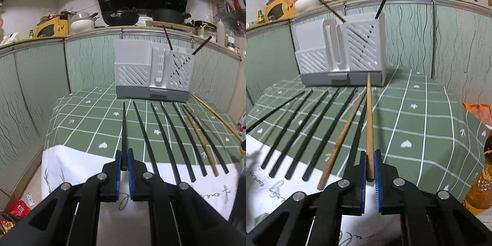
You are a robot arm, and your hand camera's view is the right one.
depth of point x=310, y=115 ... 11 in
distance between point x=345, y=233 and point x=419, y=164 ... 5 in
point x=263, y=44 camera range ... 23 in
point x=285, y=37 minus point x=331, y=155 depth ... 21 in
foreground pick, point x=345, y=233 vs point x=322, y=199 ... point x=322, y=199
